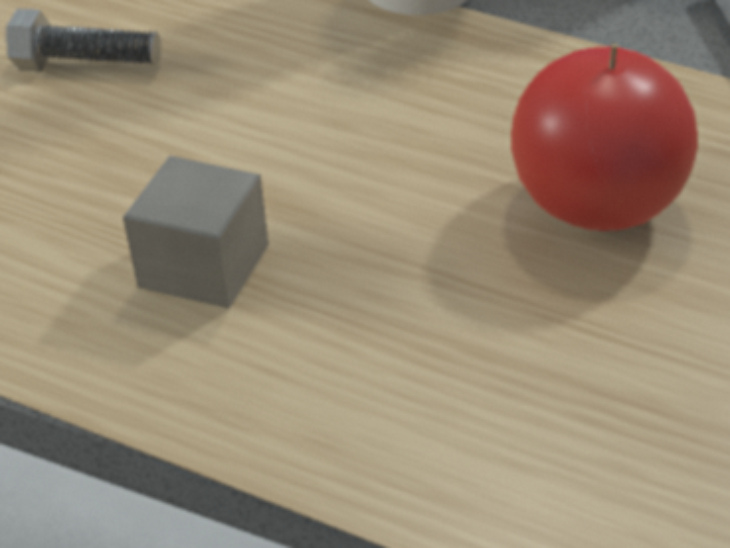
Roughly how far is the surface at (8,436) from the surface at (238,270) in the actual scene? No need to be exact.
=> about 102 millimeters
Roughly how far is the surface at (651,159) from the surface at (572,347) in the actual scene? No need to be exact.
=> about 78 millimeters
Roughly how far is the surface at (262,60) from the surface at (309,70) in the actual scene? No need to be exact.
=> about 24 millimeters
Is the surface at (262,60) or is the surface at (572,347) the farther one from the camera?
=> the surface at (262,60)
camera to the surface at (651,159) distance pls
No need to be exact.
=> about 475 millimeters
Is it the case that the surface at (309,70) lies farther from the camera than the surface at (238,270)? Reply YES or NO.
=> YES
